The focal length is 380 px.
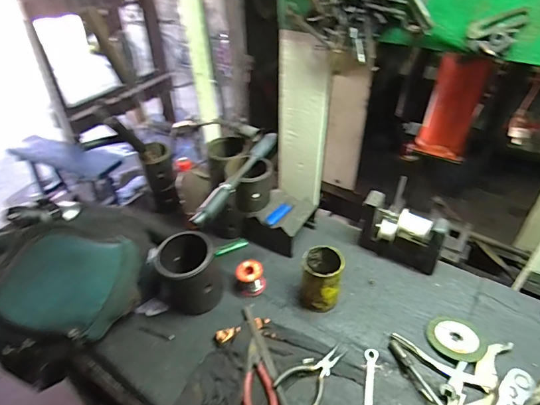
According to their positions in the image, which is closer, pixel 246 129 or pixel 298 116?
pixel 246 129

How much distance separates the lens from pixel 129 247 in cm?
75.7

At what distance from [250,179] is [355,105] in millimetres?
667

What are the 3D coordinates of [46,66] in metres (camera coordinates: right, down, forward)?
(-1.469, -0.891, 2.428)

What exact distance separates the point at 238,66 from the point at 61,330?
192.6 centimetres

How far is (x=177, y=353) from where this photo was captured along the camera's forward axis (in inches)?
27.16

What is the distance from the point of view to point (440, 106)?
90.9 cm

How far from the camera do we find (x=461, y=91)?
2.825ft

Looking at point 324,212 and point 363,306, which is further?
point 324,212

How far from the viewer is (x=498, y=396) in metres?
0.60

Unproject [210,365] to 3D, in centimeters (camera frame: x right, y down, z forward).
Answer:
(-10.7, 29.3, 66.4)

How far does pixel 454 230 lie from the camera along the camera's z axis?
3.460 ft

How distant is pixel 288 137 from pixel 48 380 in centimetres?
84.2

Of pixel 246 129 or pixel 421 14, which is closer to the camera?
pixel 421 14

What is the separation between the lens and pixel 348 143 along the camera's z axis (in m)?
1.34

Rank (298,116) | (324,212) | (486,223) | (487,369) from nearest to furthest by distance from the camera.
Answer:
(487,369) → (298,116) → (324,212) → (486,223)

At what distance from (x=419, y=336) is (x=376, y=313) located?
0.09 m

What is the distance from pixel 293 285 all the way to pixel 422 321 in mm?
258

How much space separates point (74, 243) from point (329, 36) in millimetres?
676

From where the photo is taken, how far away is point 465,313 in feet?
2.47

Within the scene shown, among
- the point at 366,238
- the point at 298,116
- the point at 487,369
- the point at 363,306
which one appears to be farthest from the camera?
the point at 298,116

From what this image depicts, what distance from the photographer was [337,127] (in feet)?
4.32

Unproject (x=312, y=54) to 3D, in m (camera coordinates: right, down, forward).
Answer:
(0.098, -0.346, 0.895)
